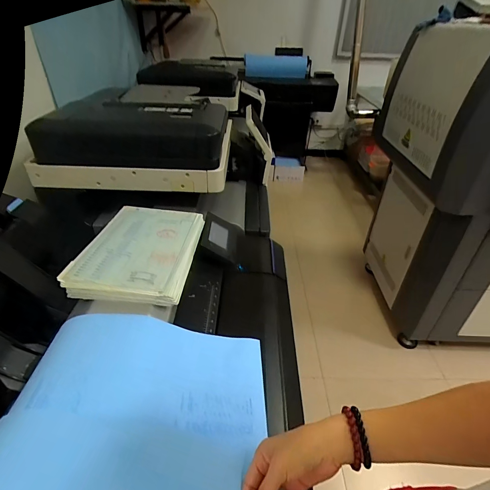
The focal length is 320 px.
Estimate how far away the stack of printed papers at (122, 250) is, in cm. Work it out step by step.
Endpoints: (58, 275), (188, 274)
Actual span: about 29.5 cm
Span in the image = sqrt((188 - 58)^2 + (275 - 274)^2) = 130 px
Distance from the camera = focal length * actual span / span in the image = 320 * 29.5 / 130 = 72.6 cm
